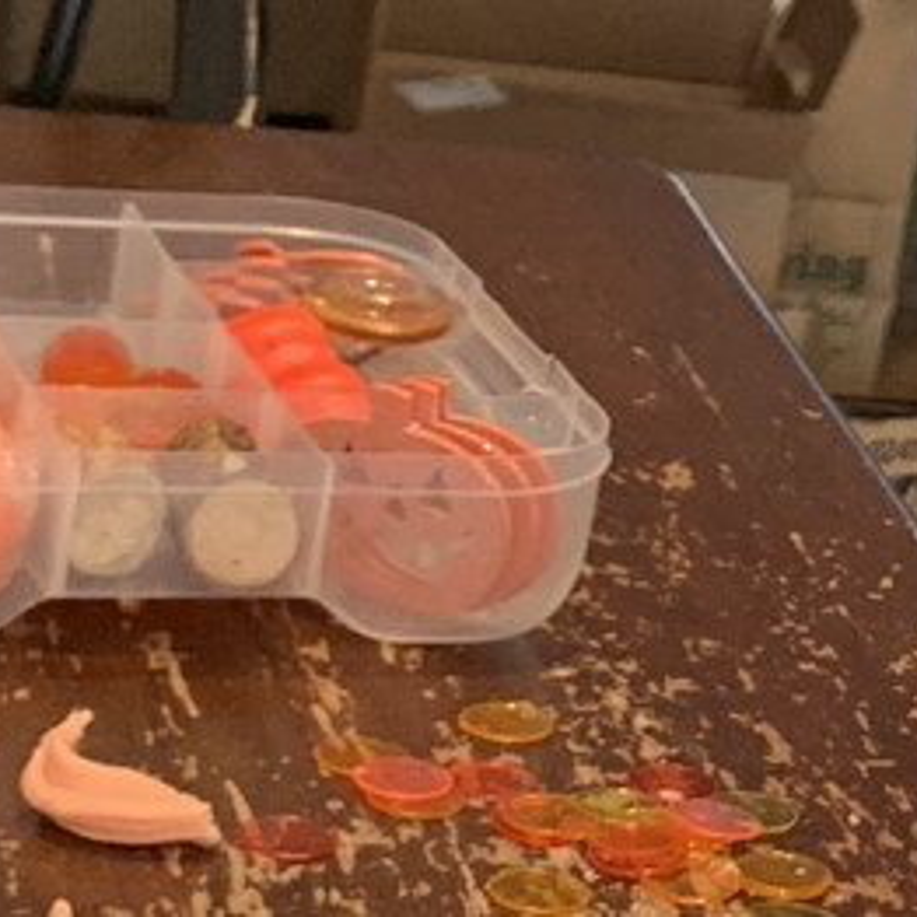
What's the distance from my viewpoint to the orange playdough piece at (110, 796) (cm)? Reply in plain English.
I'd estimate 96.9 centimetres.

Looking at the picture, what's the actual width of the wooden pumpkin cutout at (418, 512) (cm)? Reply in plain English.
About 5.3 centimetres across.

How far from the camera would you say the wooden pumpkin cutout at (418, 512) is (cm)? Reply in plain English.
Roughly 108.4 centimetres from the viewpoint.

